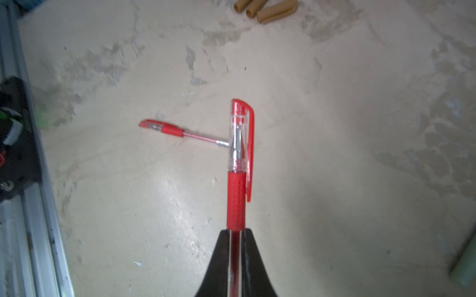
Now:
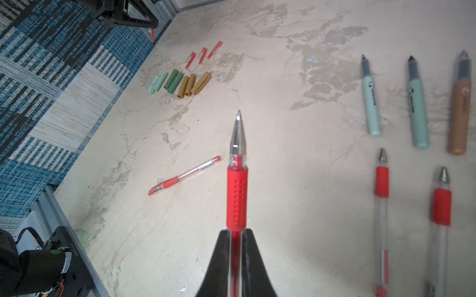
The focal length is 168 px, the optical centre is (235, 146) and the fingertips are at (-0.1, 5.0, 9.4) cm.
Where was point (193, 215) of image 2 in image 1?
[183, 193]
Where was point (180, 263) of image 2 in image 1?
[146, 234]
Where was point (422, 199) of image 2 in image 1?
out of view
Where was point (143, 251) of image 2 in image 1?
[108, 188]
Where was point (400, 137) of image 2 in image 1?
out of view
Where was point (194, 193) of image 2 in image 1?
[198, 166]
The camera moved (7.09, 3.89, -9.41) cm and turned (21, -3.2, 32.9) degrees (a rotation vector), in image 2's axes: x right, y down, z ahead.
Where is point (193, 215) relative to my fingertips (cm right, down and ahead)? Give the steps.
In image 1: (183, 193)
Lens distortion: small
With the camera's turn undone = (183, 193) rotated by (-21, 3.2, -32.9) degrees = (243, 291)
Disparity in y = 291 - 215 = 76 px
Pixels from centre = 291 - 146 = 145 px
Depth = (focal length * move down - pixels from centre * move ahead) / disparity = (168 * 3.89 - 145 * (-9.41)) / 76 = (653.52 - (-1364.45)) / 76 = 2017.97 / 76 = 26.6 cm
Right of the camera ≈ -6.7 cm
Down from the camera ≈ 10.3 cm
Offset = (right, down, depth) - fingertips = (-6.7, 10.3, 26.6) - (-0.1, 5.0, 9.4) = (-6.6, 5.3, 17.2) cm
Would closing now pinch that exact spot? no
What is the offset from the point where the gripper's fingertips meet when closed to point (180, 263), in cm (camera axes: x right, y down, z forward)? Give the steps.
In image 1: (146, 234)
Lens distortion: small
With the camera's turn undone = (146, 234) rotated by (-21, 3.2, -32.9) degrees = (230, 382)
Disparity in y = 382 - 263 = 119 px
Pixels from centre = 382 - 146 = 236 px
Depth = (focal length * move down - pixels from centre * move ahead) / disparity = (168 * 3.89 - 236 * (-9.41)) / 119 = (653.52 - (-2220.76)) / 119 = 2874.28 / 119 = 24.2 cm
Right of the camera ≈ -7.9 cm
Down from the camera ≈ 15.9 cm
Offset = (right, down, depth) - fingertips = (-7.9, 15.9, 24.2) - (-0.1, 5.0, 9.4) = (-7.8, 10.9, 14.8) cm
Would closing now pinch that exact spot? no
